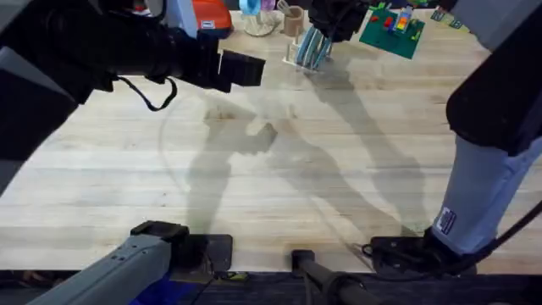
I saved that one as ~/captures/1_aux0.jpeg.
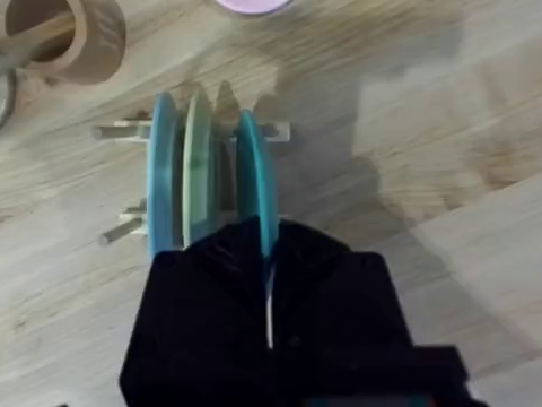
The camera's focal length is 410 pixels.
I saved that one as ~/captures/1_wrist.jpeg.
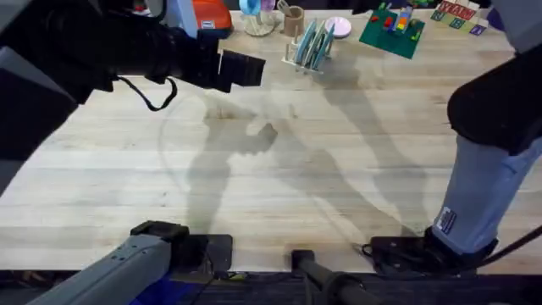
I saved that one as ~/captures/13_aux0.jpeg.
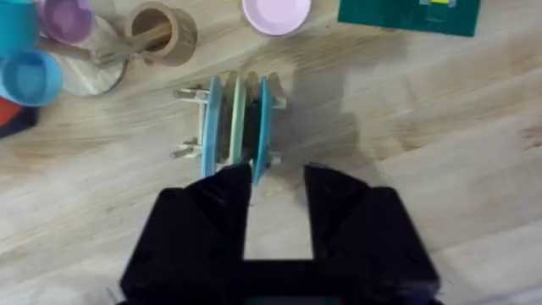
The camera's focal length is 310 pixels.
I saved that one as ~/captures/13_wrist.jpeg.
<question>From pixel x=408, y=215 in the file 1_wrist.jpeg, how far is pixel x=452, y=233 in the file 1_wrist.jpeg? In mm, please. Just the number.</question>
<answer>36</answer>
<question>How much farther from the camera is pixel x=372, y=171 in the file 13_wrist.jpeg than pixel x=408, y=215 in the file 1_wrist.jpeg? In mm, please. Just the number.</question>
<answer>75</answer>
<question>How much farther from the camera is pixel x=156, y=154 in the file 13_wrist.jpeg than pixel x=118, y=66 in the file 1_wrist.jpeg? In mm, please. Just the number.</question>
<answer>101</answer>
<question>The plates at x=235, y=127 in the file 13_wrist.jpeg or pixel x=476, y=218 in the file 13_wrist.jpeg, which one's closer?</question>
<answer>plates at x=235, y=127 in the file 13_wrist.jpeg</answer>
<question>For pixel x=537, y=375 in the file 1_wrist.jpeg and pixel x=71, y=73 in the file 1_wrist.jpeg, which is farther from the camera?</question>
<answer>pixel x=537, y=375 in the file 1_wrist.jpeg</answer>
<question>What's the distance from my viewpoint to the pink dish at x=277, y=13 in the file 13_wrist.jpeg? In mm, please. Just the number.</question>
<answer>365</answer>
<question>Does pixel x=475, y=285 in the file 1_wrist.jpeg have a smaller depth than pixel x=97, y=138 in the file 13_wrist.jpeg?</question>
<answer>yes</answer>
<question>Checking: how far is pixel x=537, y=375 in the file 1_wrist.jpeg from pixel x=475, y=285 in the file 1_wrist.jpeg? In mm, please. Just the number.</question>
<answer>91</answer>
